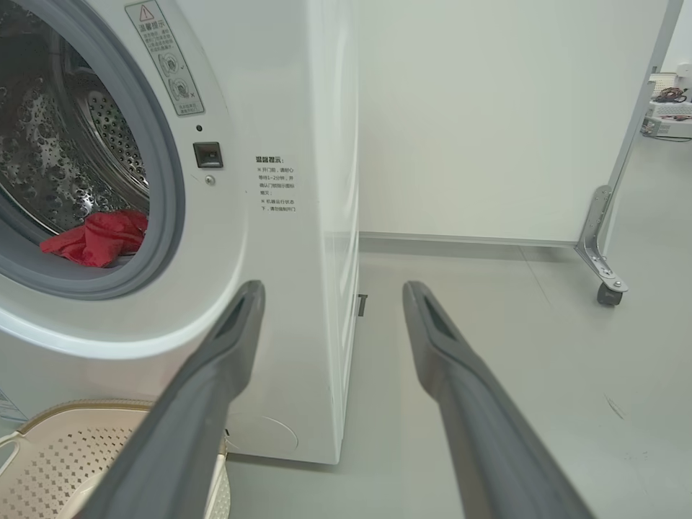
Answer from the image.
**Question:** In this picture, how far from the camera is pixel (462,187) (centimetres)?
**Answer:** ~91.6 cm

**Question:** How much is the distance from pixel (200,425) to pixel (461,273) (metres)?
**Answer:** ~0.985 m

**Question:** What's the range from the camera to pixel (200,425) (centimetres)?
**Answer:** ~6.3 cm

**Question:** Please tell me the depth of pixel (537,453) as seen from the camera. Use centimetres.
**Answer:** ~6.3 cm

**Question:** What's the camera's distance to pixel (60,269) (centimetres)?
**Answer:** ~39.6 cm

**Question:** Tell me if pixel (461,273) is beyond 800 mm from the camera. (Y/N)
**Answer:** Y

